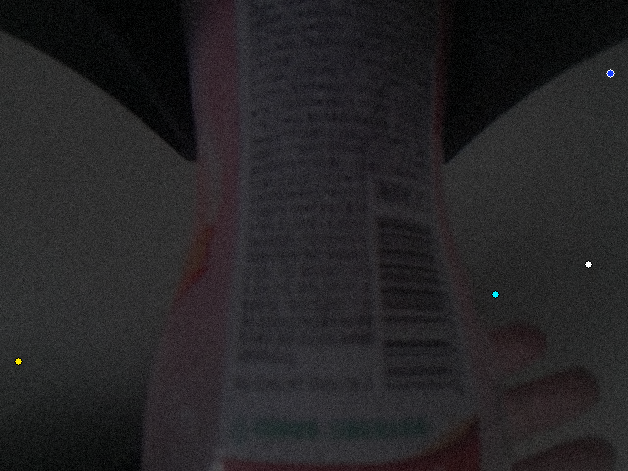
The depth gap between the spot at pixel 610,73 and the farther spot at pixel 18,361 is 4.8cm.
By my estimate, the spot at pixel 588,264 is 25.5cm from the camera.
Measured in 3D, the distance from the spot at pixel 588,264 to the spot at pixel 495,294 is 4.9cm.
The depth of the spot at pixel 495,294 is 26.1cm.
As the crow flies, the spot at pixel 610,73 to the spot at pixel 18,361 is 35.9cm.
